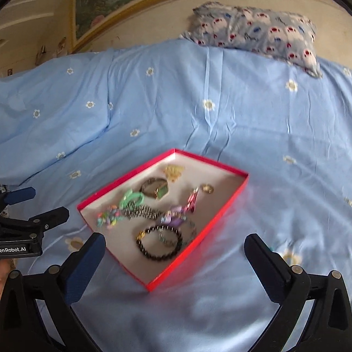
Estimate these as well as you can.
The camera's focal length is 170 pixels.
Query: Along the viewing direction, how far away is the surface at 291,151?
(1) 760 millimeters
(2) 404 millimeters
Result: 2
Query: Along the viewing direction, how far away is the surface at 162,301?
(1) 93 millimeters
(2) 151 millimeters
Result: 2
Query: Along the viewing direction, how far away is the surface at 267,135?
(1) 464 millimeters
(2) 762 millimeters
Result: 1
